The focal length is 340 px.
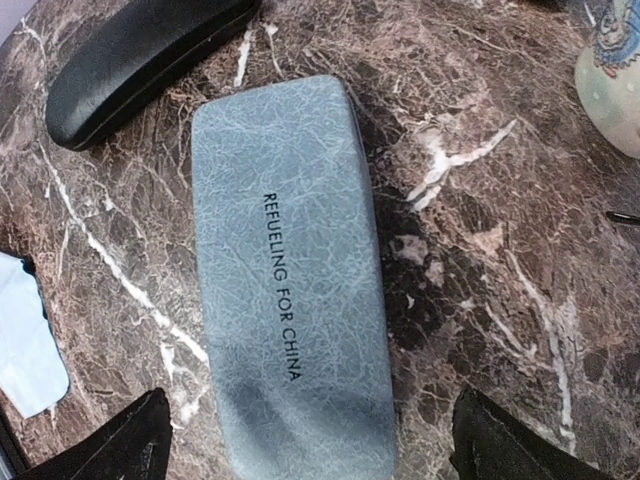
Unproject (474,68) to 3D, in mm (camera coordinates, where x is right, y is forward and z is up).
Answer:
(83, 146, 88)

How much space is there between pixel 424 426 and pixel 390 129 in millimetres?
136

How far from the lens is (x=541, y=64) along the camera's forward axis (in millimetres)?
138

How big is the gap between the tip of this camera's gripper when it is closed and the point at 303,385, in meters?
0.02

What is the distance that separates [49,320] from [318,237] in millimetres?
199

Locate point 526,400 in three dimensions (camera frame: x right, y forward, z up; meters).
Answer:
(0.098, 0.123, -0.073)

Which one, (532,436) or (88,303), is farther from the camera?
(88,303)

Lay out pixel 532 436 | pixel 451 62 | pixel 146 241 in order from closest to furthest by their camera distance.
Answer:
pixel 532 436 < pixel 451 62 < pixel 146 241

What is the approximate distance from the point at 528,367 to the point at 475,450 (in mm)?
68

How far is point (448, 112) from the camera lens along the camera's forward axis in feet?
0.48

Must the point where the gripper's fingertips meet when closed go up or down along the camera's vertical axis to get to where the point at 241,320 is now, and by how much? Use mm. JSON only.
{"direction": "up", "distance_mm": 24}

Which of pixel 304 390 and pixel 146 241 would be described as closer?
pixel 304 390

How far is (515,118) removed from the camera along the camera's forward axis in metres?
0.14

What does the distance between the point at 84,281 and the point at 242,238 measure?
12.9cm

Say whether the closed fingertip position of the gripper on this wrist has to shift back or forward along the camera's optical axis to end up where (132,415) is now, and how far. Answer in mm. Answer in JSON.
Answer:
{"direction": "back", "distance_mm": 18}

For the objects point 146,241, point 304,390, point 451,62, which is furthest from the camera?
point 146,241

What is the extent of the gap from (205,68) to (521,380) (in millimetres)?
232

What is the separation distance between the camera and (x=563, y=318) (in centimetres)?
12.4

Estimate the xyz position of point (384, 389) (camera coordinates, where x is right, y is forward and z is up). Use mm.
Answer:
(25, 106, -50)

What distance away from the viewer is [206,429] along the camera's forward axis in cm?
15.1

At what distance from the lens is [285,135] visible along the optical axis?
0.12 meters

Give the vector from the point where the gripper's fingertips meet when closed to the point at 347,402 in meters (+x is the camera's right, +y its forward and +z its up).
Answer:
(0.012, 0.014, -0.003)

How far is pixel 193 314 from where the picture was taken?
0.16m

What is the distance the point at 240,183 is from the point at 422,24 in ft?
0.44

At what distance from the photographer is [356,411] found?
107 mm

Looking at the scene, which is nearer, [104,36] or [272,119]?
[272,119]

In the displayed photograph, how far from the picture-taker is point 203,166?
0.13 metres
